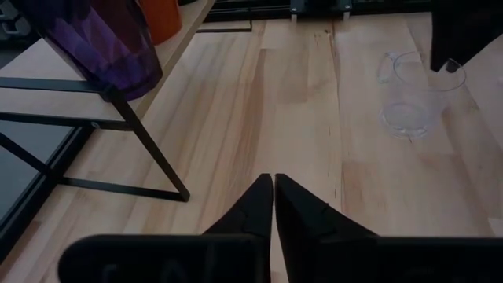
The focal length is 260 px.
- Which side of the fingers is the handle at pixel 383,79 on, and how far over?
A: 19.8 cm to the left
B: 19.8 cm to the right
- B
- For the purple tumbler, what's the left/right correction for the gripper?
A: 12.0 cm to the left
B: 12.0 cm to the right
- A
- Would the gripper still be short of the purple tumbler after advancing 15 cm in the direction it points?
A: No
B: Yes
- A
